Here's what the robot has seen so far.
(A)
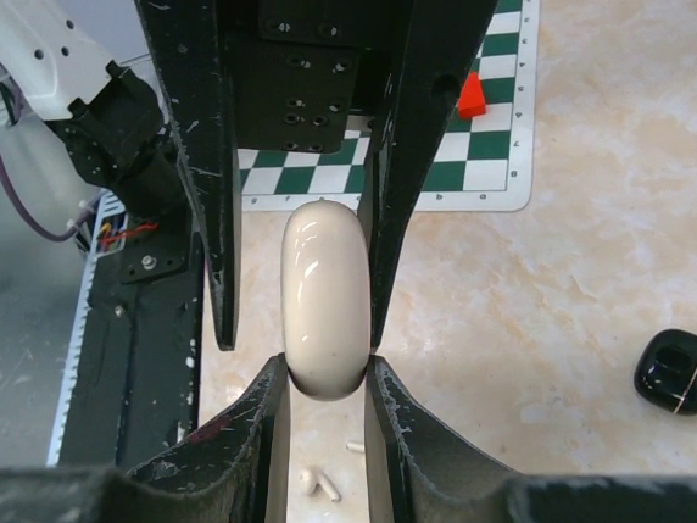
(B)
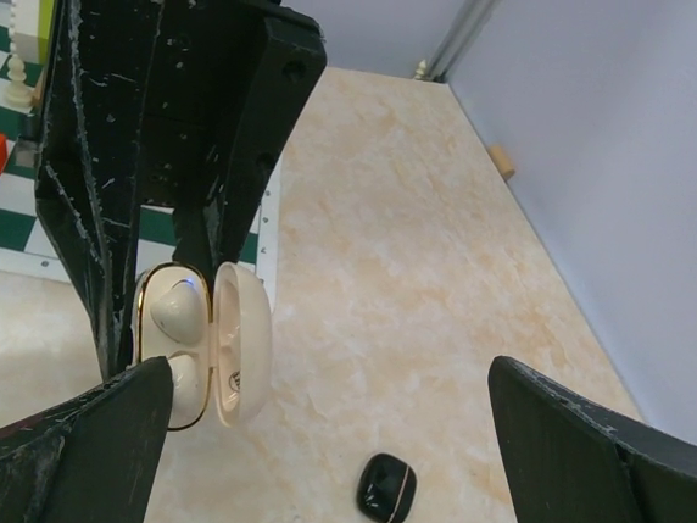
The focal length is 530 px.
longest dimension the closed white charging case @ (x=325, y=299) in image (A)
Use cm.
5.1cm
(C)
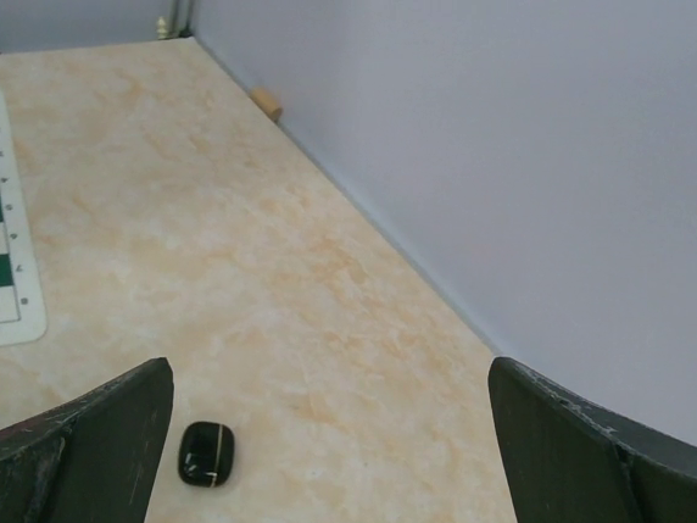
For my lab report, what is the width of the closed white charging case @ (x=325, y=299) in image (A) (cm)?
2.2cm
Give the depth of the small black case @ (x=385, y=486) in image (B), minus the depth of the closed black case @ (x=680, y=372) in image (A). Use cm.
9.0cm
